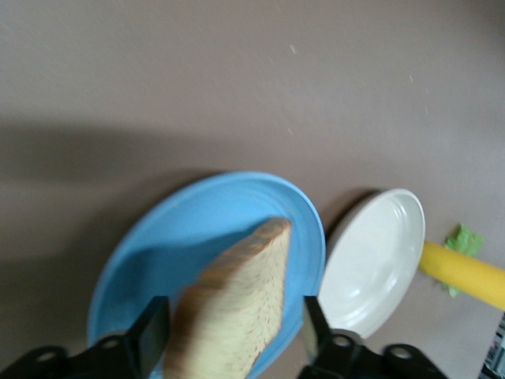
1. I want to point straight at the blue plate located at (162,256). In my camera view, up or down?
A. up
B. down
A
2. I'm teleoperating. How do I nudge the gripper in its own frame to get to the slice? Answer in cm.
0.3 cm left, 0.0 cm down, 0.6 cm back.
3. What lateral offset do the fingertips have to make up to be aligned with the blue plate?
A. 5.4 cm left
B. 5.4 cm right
A
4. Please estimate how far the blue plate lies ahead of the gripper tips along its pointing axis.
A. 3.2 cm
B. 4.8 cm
B
